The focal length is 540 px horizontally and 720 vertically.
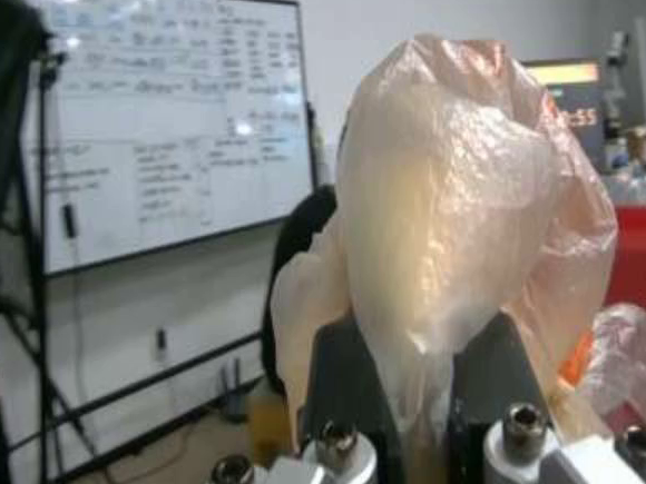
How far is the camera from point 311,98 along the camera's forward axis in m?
3.291

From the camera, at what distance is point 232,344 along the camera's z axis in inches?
120.27

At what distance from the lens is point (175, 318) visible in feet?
9.317

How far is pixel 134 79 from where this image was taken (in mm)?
2477

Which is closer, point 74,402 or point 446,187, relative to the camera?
point 446,187

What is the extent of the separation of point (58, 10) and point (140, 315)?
3.535 feet

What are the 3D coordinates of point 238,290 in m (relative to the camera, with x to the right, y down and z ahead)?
(-0.467, 0.209, 3.094)

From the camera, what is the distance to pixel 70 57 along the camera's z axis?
90.49 inches

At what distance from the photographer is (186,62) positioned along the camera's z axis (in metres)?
2.650

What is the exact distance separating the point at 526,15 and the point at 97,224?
13.622 ft

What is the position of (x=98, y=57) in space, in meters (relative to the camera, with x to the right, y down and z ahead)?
(-0.944, -0.584, 2.378)

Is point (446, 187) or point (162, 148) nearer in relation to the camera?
point (446, 187)

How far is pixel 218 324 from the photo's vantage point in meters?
3.019

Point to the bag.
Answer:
(462, 206)

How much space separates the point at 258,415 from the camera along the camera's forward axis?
190.4 cm

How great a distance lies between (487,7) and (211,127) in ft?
9.329

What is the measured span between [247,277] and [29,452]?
1241 millimetres

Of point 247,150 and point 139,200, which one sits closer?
point 139,200
